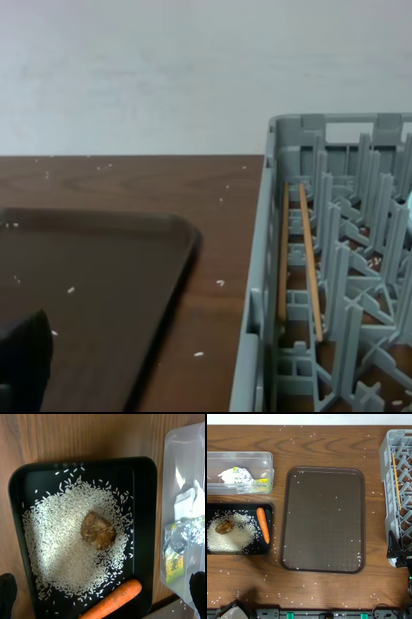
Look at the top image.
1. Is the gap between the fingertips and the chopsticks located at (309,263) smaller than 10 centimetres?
Nope
